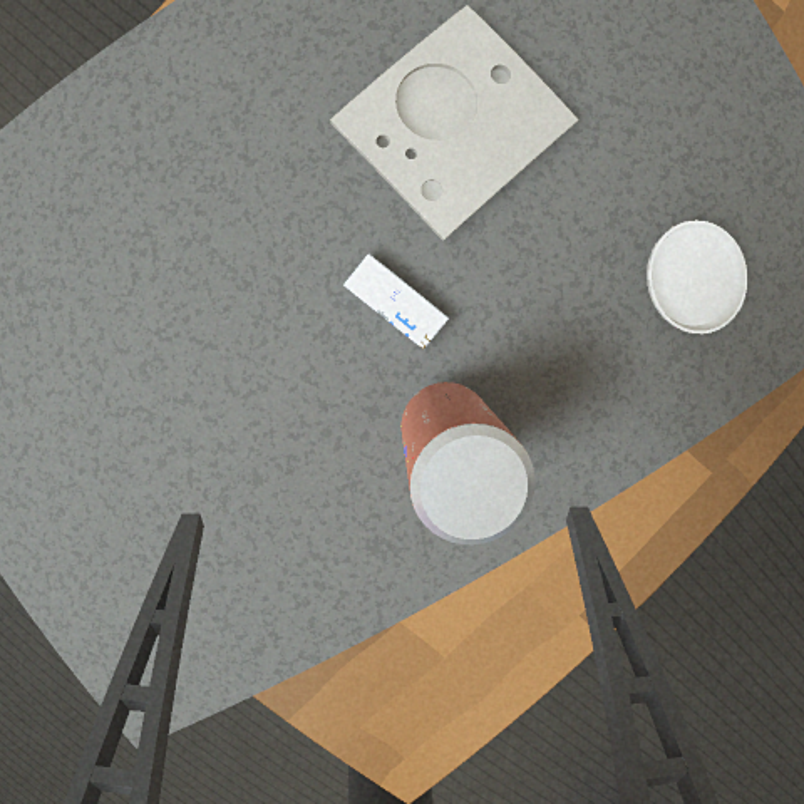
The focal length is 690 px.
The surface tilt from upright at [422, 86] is 90°.
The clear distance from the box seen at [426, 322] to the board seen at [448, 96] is 34 mm.
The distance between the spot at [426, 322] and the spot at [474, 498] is 136 mm.
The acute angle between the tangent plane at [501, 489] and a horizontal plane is 0°.
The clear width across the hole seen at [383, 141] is 8 mm.
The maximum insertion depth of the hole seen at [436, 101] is 7 mm.
